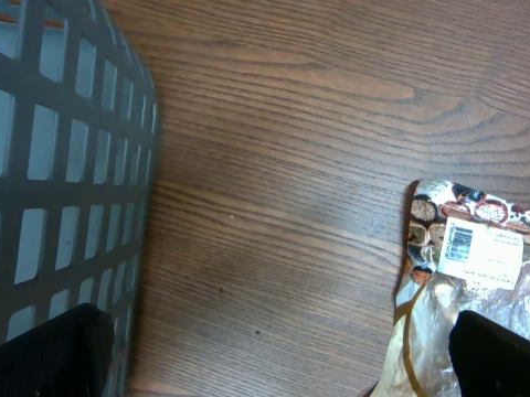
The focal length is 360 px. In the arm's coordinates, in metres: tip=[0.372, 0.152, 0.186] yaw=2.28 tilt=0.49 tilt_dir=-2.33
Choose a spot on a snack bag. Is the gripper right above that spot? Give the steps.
Snack bag: pixel (512, 265)
Where the gripper would land: (288, 248)
Offset right in the image: about 0.154 m
Offset up in the image: about -0.005 m
Image right, in the arm's axes = (cos(yaw), sin(yaw)) = (cos(2.28), sin(2.28)) = (-0.651, 0.759)
Image up, in the arm's axes = (-sin(yaw), cos(yaw)) = (-0.759, -0.651)
Move = offset right * image right + offset up * image up = 0.154 * (-0.651, 0.759) + (-0.005) * (-0.759, -0.651) = (-0.096, 0.120) m
New position = tip + move = (0.372, 0.152) + (-0.096, 0.120) = (0.276, 0.272) m
Distance to move = sqrt((-0.096)^2 + 0.120^2) = 0.154 m
Lined up (within 0.02 m)? 0.154 >= 0.02, so no
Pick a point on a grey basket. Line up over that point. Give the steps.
Grey basket: pixel (63, 83)
Where the gripper would land: (288, 248)
Offset right in the image: about -0.088 m
Offset up in the image: about 0.081 m
Image right, in the arm's axes = (cos(yaw), sin(yaw)) = (cos(2.28), sin(2.28)) = (-0.651, 0.759)
Image up, in the arm's axes = (-sin(yaw), cos(yaw)) = (-0.759, -0.651)
Move = offset right * image right + offset up * image up = -0.088 * (-0.651, 0.759) + 0.081 * (-0.759, -0.651) = (-0.004, -0.120) m
New position = tip + move = (0.372, 0.152) + (-0.004, -0.120) = (0.368, 0.032) m
Distance to move = sqrt((-0.004)^2 + (-0.120)^2) = 0.120 m
Lined up to begin with (within 0.02 m)? 0.120 >= 0.02, so no
